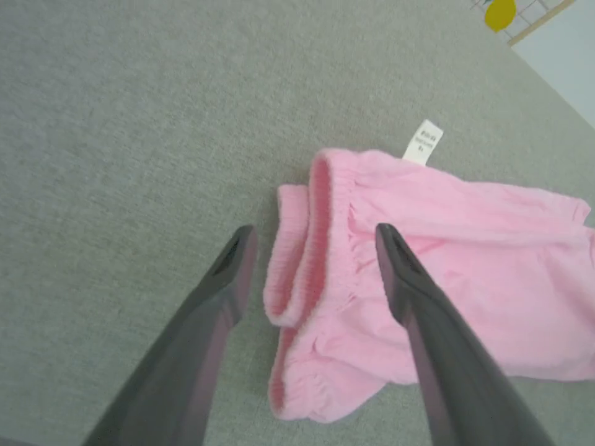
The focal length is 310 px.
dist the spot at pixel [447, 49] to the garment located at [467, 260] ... 9.1 in
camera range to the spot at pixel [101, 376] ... 6.2 in
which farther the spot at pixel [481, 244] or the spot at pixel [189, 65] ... The spot at pixel [481, 244]
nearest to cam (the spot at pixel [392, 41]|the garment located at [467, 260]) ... The garment located at [467, 260]
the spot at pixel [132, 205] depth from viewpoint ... 6.7 in
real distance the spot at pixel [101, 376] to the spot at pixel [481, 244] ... 10.1 in
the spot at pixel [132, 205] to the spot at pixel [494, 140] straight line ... 12.7 in
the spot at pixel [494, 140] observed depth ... 11.7 in
